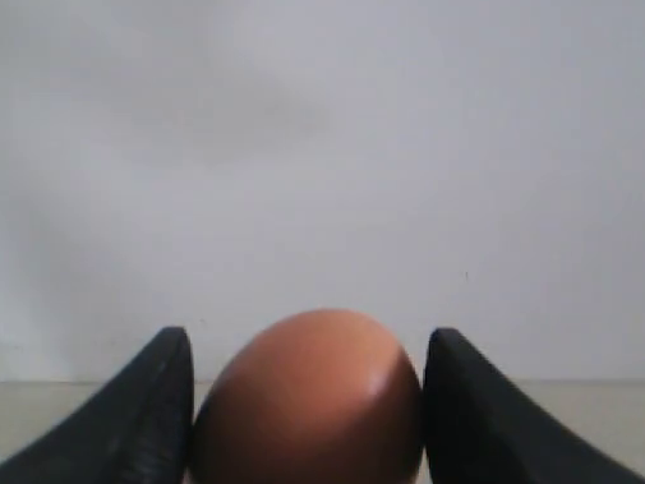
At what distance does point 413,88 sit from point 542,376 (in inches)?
9.87

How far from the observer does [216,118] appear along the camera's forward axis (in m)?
0.424

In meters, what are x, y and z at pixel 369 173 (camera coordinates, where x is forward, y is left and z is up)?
(0.423, -0.032, 0.047)

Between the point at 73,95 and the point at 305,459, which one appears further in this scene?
the point at 73,95

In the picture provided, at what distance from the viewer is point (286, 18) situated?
0.375 meters

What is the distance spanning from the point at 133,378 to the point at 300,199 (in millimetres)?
356

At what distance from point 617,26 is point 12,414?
568 millimetres

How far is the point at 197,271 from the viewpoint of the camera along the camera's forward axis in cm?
50.7

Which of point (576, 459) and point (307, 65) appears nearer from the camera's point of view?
point (576, 459)

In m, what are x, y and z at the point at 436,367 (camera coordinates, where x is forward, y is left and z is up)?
(0.109, -0.019, -0.021)

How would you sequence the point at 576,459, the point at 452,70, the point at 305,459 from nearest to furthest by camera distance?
the point at 576,459
the point at 305,459
the point at 452,70

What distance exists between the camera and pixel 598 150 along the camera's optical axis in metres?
0.381

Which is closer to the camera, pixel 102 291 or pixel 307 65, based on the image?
pixel 307 65

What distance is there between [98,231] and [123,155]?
3.16 inches

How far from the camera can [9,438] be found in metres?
0.529

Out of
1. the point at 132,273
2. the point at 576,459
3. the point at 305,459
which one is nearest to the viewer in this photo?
the point at 576,459

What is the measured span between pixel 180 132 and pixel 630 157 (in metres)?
0.290

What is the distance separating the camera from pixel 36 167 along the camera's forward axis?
0.478m

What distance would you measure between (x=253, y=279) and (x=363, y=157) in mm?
144

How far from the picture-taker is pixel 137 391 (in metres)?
0.092

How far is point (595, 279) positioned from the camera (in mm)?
434

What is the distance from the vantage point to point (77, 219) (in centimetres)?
50.0

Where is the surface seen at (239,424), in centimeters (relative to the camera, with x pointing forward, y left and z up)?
(10.4, 1.4, -3.0)
